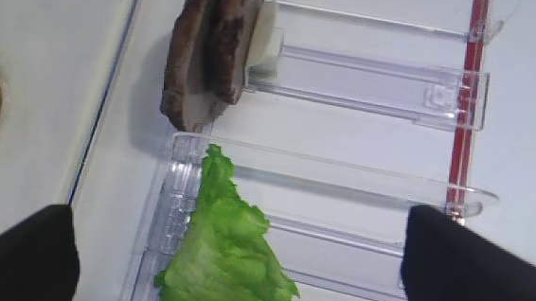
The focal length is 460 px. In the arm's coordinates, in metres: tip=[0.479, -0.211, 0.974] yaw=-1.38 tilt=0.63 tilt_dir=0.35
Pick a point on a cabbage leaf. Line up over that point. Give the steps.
Cabbage leaf: pixel (227, 272)
Going straight down, the gripper lands at: (262, 256)
Error right in the image ≈ -0.018 m
Error up in the image ≈ -0.008 m
Image right, in the arm's axes = (cos(yaw), sin(yaw)) = (cos(-1.38), sin(-1.38)) = (0.190, -0.982)
Image up, in the arm's axes = (-sin(yaw), cos(yaw)) = (0.982, 0.190)
Move = error right · image right + error up · image up = -0.018 · (0.190, -0.982) + (-0.008) · (0.982, 0.190) = (-0.011, 0.016) m
Goal = tip + move = (0.479, -0.211) + (-0.011, 0.016) = (0.468, -0.195) m
Length of the move = √((-0.011)² + 0.016²) = 0.019 m
Lined up already (within 0.02 m)? 0.019 < 0.02, so yes
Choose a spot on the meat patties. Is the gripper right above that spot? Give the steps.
Meat patties: pixel (214, 48)
Going straight down, the gripper lands at: (262, 256)
Error right in the image ≈ -0.024 m
Error up in the image ≈ 0.098 m
Image right, in the arm's axes = (cos(yaw), sin(yaw)) = (cos(-1.38), sin(-1.38)) = (0.190, -0.982)
Image up, in the arm's axes = (-sin(yaw), cos(yaw)) = (0.982, 0.190)
Move = error right · image right + error up · image up = -0.024 · (0.190, -0.982) + 0.098 · (0.982, 0.190) = (0.092, 0.042) m
Goal = tip + move = (0.479, -0.211) + (0.092, 0.042) = (0.571, -0.169) m
Length of the move = √(0.092² + 0.042²) = 0.101 m
Lined up (within 0.02 m)? 0.101 ≥ 0.02, so no
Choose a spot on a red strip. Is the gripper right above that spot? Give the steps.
Red strip: pixel (466, 110)
Going straight down, the gripper lands at: (262, 256)
Error right in the image ≈ 0.123 m
Error up in the image ≈ 0.090 m
Image right, in the arm's axes = (cos(yaw), sin(yaw)) = (cos(-1.38), sin(-1.38)) = (0.190, -0.982)
Image up, in the arm's axes = (-sin(yaw), cos(yaw)) = (0.982, 0.190)
Move = error right · image right + error up · image up = 0.123 · (0.190, -0.982) + 0.090 · (0.982, 0.190) = (0.112, -0.104) m
Goal = tip + move = (0.479, -0.211) + (0.112, -0.104) = (0.591, -0.315) m
Length of the move = √(0.112² + (-0.104)²) = 0.153 m
Lined up (within 0.02 m)? 0.153 ≥ 0.02, so no
